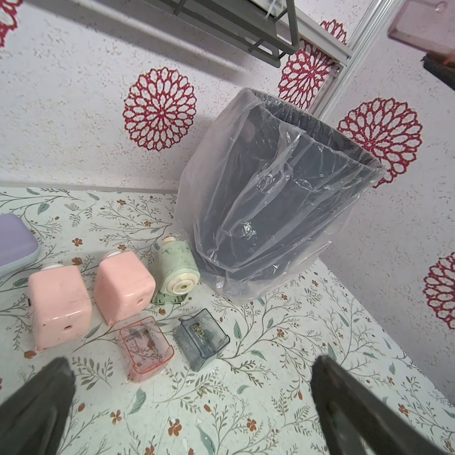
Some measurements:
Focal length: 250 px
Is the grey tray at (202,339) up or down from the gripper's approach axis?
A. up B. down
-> B
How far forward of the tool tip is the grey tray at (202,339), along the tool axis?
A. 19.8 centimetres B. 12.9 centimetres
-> A
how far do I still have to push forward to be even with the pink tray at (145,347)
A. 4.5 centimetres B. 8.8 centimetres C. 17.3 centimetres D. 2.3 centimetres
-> C
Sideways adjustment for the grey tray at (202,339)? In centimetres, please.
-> 0.5 centimetres to the right
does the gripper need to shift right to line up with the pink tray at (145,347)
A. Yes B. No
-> B
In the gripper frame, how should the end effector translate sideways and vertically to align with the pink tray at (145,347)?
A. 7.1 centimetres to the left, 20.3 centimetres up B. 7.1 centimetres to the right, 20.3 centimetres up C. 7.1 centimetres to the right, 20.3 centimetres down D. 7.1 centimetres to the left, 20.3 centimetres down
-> D
